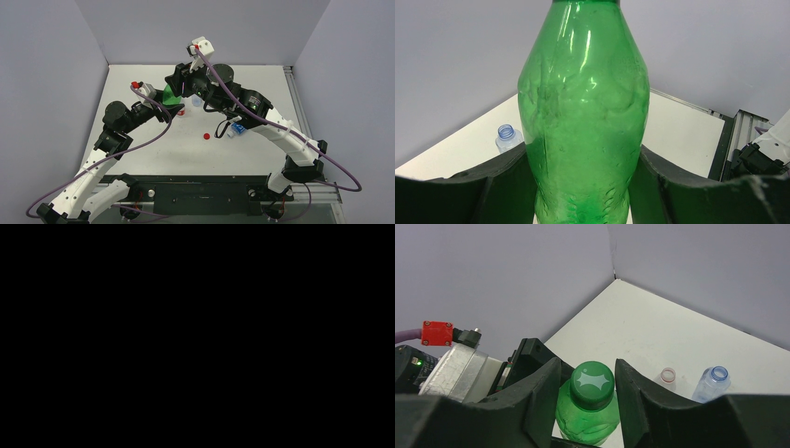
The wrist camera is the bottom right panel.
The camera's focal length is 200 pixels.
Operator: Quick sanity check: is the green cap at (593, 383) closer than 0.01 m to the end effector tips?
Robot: no
